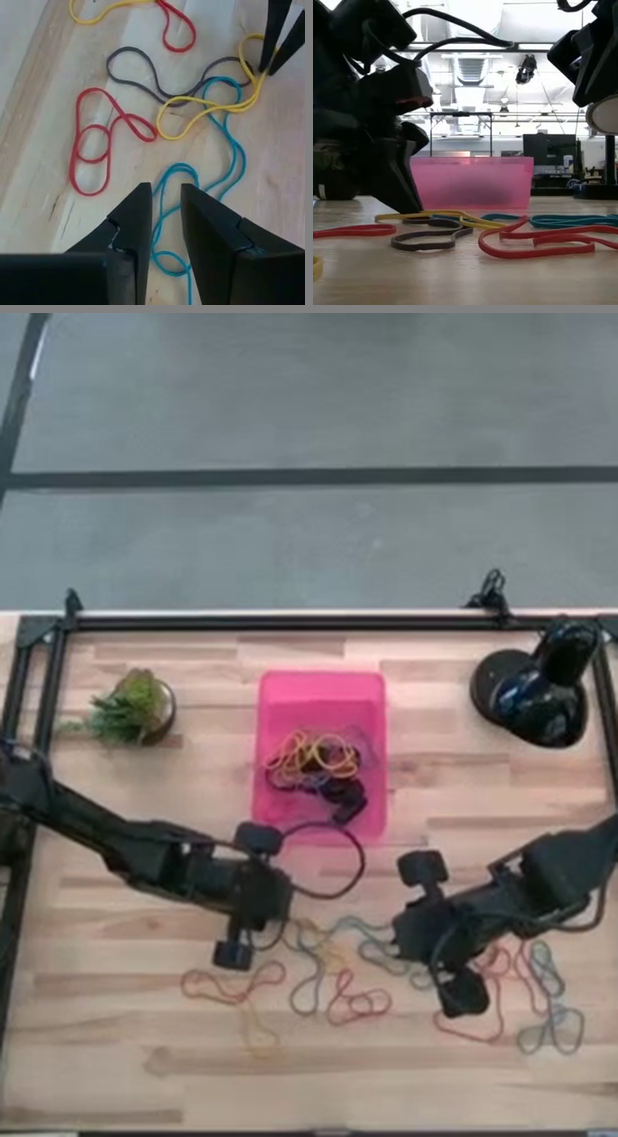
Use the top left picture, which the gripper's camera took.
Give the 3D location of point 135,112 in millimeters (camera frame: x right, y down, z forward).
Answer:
(-14, -32, 221)

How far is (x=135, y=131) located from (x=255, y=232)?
15.2cm

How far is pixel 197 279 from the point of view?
0.290 feet

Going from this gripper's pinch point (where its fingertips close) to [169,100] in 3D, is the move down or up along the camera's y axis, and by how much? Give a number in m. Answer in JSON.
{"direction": "up", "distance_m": 0.060}

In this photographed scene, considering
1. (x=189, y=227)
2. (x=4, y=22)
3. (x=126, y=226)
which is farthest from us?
(x=4, y=22)

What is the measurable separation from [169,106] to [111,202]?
0.290ft

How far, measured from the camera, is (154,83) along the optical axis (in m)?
0.229

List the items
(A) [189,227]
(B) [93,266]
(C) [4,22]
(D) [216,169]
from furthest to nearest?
(C) [4,22] → (D) [216,169] → (A) [189,227] → (B) [93,266]

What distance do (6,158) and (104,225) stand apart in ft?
0.549

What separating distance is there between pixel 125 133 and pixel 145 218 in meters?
0.145

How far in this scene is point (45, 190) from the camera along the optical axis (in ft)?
0.656

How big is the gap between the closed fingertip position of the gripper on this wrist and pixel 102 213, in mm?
101

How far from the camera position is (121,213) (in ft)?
0.252

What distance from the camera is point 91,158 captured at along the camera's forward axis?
0.208m

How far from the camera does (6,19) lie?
240mm

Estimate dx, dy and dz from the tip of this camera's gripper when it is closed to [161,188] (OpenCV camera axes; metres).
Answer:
(-0.001, 0.008, 0.095)

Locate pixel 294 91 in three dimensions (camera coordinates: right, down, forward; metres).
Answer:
(0.119, -0.051, 0.234)

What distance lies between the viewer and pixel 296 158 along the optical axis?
0.217 meters

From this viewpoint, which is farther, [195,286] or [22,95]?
[22,95]

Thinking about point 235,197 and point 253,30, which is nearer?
point 235,197

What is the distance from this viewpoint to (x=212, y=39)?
244 mm

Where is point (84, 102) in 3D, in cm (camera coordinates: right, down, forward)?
(-5.5, -4.0, 22.1)

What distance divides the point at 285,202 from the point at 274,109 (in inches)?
2.98

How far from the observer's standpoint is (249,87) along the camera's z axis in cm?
23.2

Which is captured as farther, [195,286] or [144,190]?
[195,286]

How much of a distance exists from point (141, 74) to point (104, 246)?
0.191 metres

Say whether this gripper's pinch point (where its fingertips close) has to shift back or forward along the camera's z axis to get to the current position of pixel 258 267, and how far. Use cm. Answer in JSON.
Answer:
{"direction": "back", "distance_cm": 5.5}
